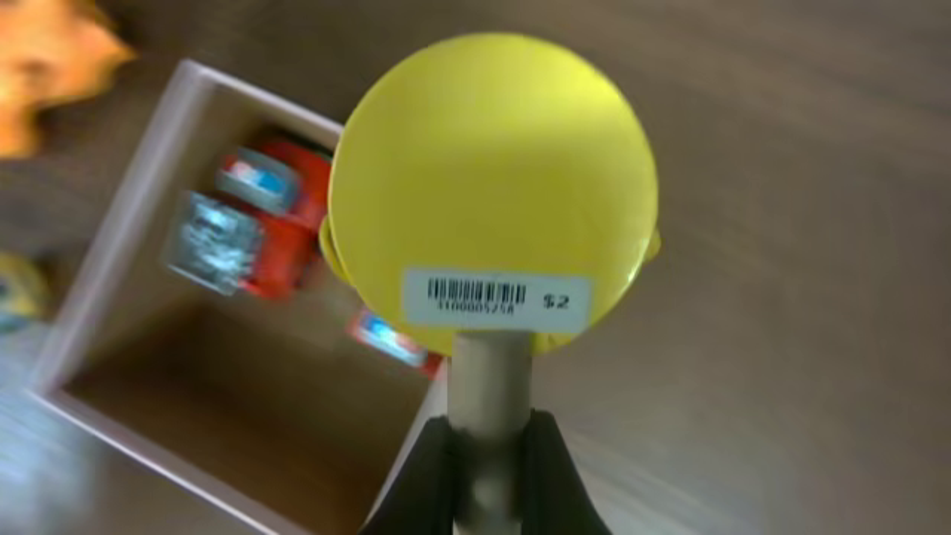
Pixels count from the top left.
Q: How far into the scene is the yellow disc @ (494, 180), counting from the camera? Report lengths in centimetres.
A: around 7.3cm
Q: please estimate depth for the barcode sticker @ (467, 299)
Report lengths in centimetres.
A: around 7.7cm
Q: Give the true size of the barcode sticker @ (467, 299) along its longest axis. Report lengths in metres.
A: around 0.030m
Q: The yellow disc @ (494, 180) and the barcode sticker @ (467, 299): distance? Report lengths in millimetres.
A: around 19mm
